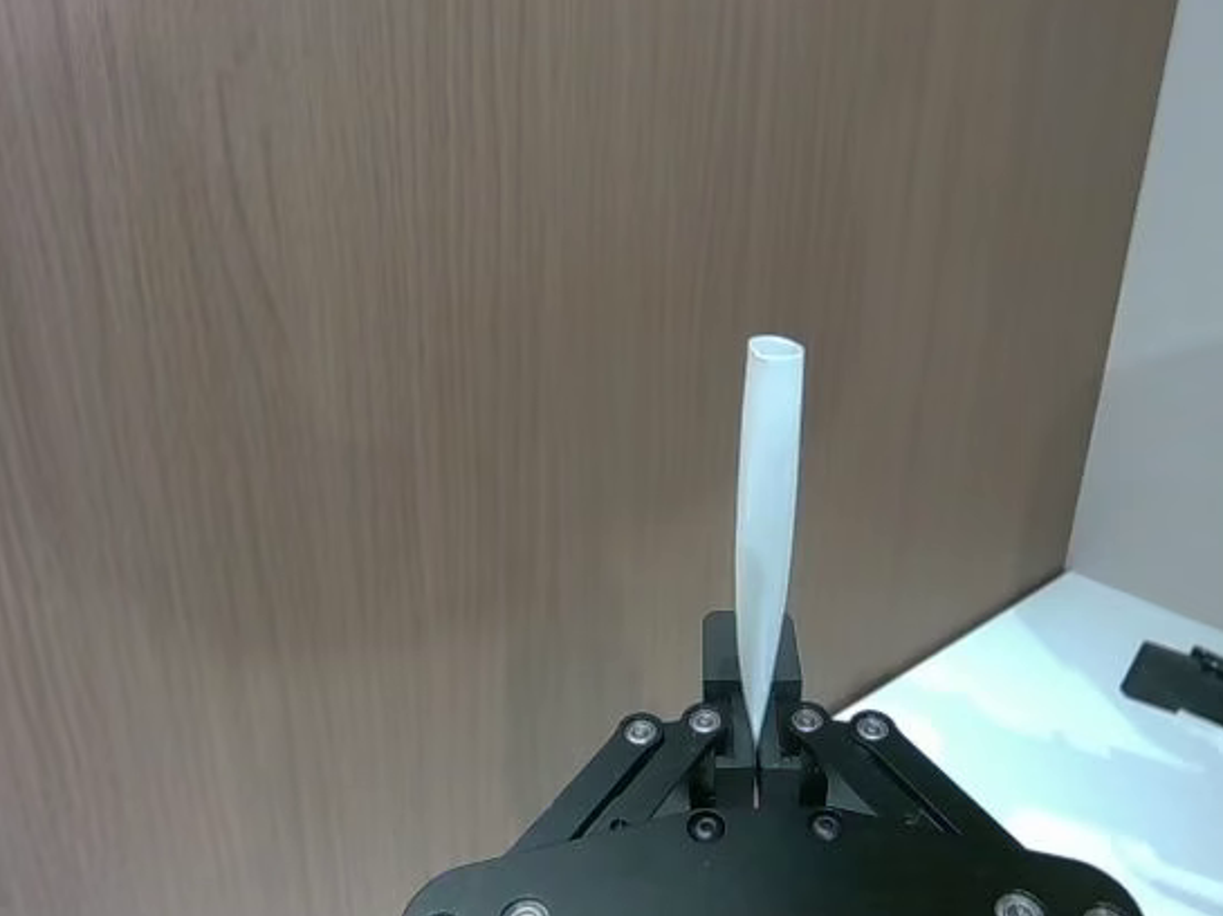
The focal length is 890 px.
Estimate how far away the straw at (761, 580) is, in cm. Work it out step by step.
Physical size ≈ 7.1 cm
Edges: (751, 734), (777, 338)
Size in the image = sqrt((777 - 751)^2 + (734 - 338)^2) = 397 px
Depth = focal length * physical size / size in the image = 890 * 7.1 / 397 = 15.9 cm
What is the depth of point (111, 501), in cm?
26.6
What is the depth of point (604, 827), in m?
0.143
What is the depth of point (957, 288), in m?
0.557
